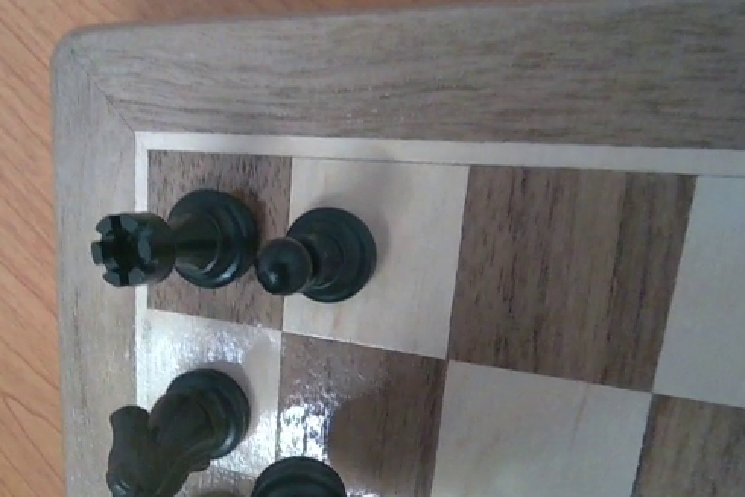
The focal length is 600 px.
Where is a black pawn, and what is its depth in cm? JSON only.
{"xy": [324, 257], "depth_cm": 8.7}
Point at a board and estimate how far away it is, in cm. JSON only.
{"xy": [545, 397], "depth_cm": 9.2}
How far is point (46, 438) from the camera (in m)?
0.174
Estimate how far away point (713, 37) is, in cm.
7.5
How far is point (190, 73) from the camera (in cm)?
10.5
